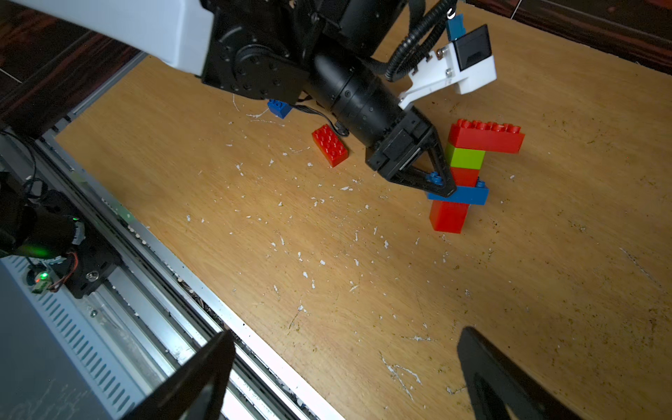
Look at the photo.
Depth-wise, along the approach, the blue brick at (467, 194) lies in front of the fingers by 19 centimetres.
The blue brick at (467, 194) is positioned to the gripper's right.
